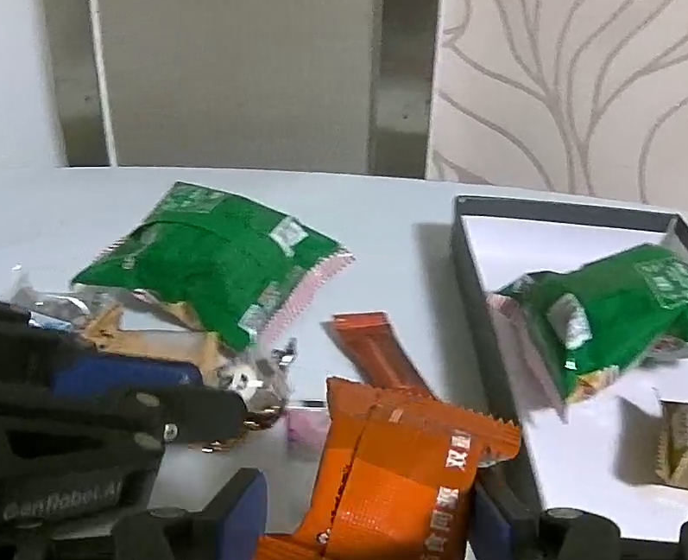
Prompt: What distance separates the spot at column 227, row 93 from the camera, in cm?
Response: Roughly 58.9 cm.

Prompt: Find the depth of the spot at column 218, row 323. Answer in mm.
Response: 324 mm, roughly.

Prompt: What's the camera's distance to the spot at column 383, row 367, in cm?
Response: I'd estimate 32.1 cm.

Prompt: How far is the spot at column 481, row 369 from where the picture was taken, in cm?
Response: Estimated at 33.0 cm.

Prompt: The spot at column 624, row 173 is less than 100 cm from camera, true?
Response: Yes

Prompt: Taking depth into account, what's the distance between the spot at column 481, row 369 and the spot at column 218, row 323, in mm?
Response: Approximately 137 mm.

